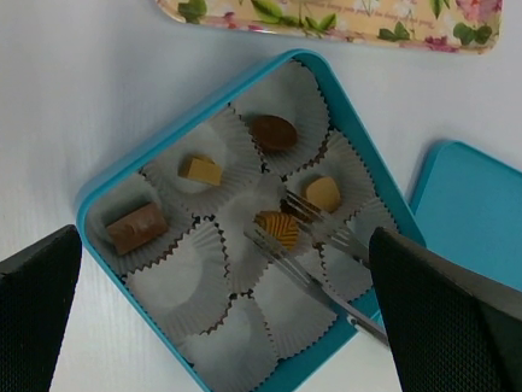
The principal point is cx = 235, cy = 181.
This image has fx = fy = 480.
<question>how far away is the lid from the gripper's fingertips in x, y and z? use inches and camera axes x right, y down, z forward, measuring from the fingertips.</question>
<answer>(9.2, 0.6, 11.0)</answer>
